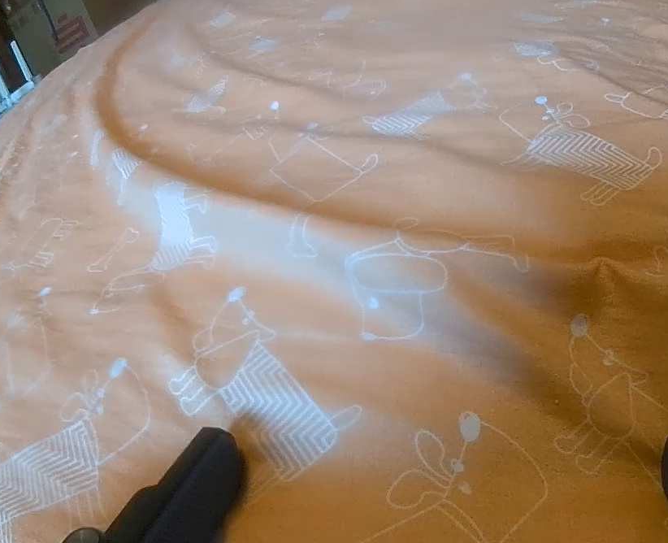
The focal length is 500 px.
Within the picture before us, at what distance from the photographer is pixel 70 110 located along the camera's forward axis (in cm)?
40.3

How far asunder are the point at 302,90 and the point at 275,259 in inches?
5.64

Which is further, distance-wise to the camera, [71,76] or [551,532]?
[71,76]

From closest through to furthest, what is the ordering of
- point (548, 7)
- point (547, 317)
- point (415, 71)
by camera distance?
1. point (547, 317)
2. point (415, 71)
3. point (548, 7)

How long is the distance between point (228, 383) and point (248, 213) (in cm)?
6.7

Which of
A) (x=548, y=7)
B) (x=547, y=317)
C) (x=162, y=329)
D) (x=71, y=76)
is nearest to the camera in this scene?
(x=547, y=317)

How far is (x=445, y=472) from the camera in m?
0.099

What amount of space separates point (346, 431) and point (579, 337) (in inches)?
2.39

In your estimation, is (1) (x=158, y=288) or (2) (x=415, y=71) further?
(2) (x=415, y=71)

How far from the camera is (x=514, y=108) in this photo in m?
0.188

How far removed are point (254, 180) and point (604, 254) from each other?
0.139 m

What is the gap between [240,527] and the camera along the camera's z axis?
0.102 meters

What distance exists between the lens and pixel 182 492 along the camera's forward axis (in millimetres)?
88

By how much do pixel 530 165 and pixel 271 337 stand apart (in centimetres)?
10.3

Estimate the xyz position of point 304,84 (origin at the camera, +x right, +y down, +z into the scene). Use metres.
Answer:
(-0.021, -0.107, 0.276)

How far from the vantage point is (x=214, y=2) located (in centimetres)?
61.3

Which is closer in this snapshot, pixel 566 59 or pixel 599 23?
pixel 566 59

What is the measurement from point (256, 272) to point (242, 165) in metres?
0.078

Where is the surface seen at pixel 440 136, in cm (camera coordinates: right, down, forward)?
(4.0, -5.3, 18.8)

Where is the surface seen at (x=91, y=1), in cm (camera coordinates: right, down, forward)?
(-85.2, -86.4, 133.5)

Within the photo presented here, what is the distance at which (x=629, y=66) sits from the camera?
19.9 cm

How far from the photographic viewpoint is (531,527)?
8.4cm

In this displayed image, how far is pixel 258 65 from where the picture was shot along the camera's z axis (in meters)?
0.330
